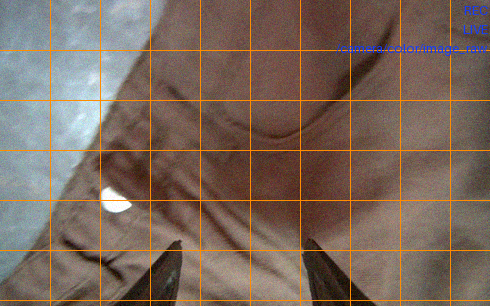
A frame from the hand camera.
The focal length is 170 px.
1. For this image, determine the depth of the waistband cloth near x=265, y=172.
11.3 centimetres
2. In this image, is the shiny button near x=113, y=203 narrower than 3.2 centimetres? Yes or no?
Yes
